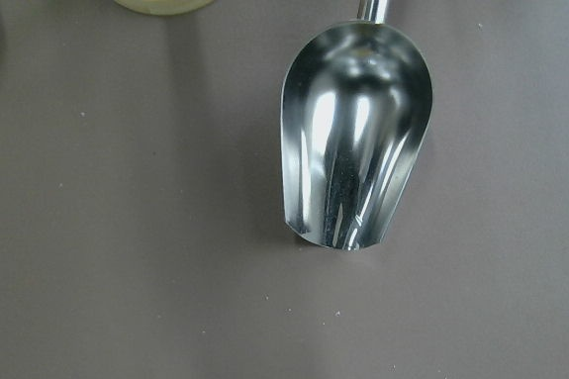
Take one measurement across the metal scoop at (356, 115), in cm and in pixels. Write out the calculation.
Real span ≈ 14.8 cm
Endpoints: (356, 19), (356, 249)
Apparent span = 249 − 19 = 230 px
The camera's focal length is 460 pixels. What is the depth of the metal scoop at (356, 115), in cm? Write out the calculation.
Distance from the camera = focal length × real span / apparent span = 460 × 14.8 / 230 = 29.6 cm
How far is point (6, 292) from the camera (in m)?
0.356
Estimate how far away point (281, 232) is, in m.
0.336
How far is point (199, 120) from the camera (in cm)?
34.4
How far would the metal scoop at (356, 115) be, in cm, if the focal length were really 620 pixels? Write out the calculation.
Distance from the camera = focal length × real span / apparent span = 620 × 14.8 / 230 = 39.9 cm
